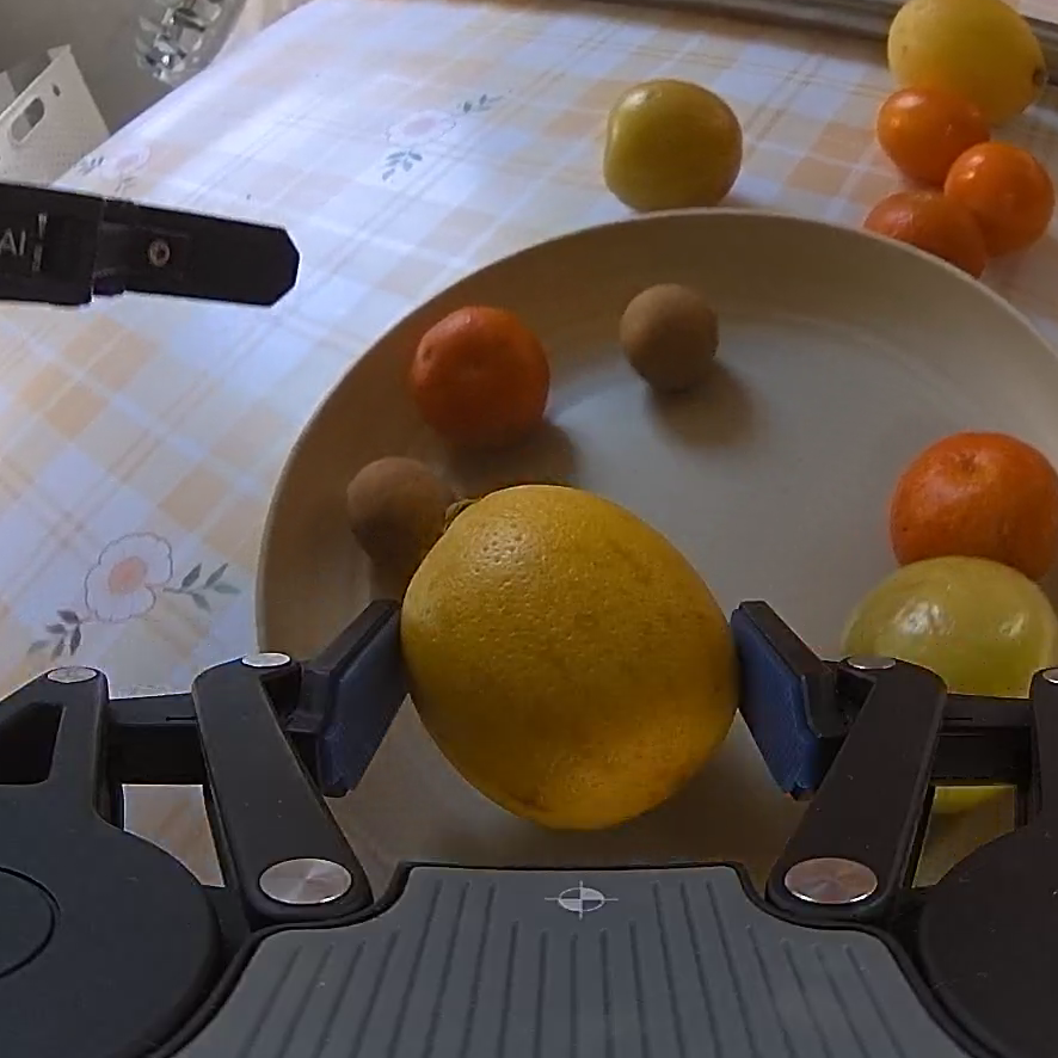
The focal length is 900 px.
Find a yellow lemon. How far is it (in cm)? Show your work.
Position in the image: (674, 139)
Endpoints: (606, 145), (742, 145)
Apparent size = 742 - 606 = 136 px
Actual size: about 4.3 cm
Distance from the camera = focal length * actual size / apparent size = 900 * 4.3 / 136 = 28.5 cm
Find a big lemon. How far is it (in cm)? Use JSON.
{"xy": [567, 651], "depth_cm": 10.8}
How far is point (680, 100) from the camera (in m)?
0.269
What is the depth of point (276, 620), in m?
0.185
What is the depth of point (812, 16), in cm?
36.7
